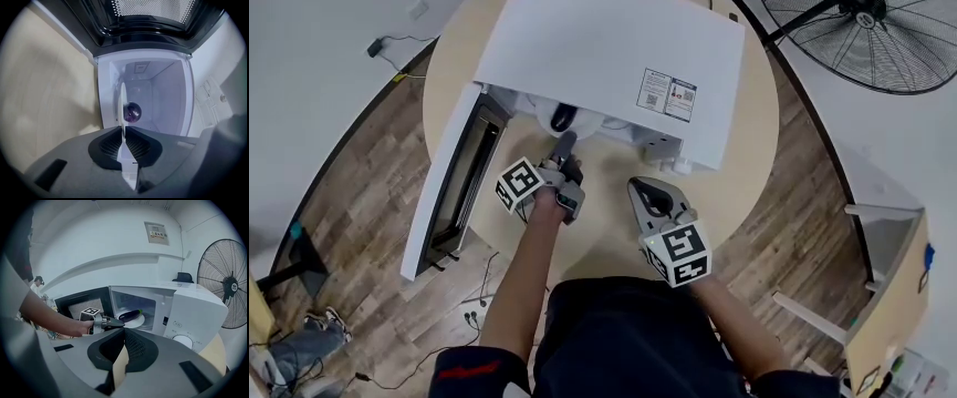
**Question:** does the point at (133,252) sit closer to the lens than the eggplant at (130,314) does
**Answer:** No

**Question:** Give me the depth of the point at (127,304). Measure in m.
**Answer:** 0.472 m

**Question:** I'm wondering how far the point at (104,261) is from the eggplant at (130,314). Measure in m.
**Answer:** 1.149 m

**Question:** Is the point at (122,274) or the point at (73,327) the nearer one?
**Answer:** The point at (73,327)

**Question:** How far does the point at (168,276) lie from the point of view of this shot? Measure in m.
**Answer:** 0.983 m

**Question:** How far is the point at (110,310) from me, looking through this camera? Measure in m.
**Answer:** 0.400 m

